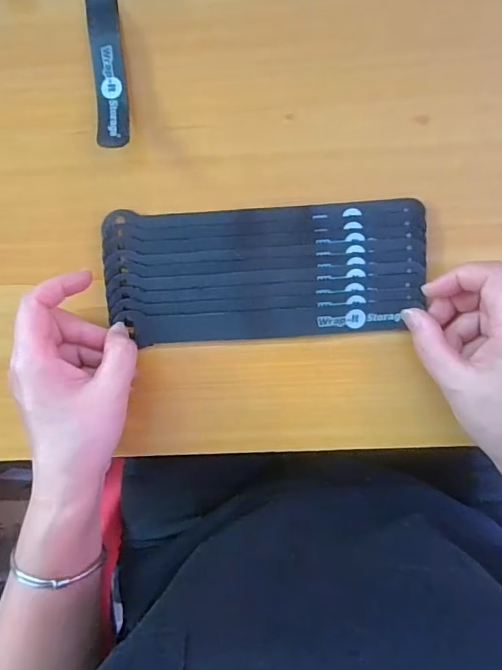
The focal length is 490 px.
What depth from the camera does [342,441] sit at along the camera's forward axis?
12.91 inches

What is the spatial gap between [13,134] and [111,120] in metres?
0.071

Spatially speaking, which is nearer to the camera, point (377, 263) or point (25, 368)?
point (25, 368)

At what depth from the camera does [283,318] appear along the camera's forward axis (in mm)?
312

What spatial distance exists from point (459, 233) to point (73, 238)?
24.5 cm

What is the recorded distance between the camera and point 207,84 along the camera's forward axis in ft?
0.991

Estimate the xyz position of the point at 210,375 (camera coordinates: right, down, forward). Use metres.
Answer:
(-0.027, 0.027, 0.327)

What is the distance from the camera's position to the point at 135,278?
1.021 ft

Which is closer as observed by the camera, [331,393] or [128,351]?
[128,351]

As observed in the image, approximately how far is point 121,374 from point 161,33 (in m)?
0.211

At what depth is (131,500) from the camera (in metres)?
0.430

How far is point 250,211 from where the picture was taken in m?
0.310

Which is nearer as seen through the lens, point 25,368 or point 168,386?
point 25,368

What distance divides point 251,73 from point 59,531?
11.46 inches

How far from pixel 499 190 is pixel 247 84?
0.169 meters

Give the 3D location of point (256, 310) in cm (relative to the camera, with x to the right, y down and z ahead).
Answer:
(0.3, -1.6, 31.3)

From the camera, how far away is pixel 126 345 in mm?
290

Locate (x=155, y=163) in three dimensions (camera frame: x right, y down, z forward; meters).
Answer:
(-0.061, -0.110, 0.311)

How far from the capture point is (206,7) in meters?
0.298

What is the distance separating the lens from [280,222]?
1.006 ft

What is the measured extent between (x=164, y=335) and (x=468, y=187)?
213mm
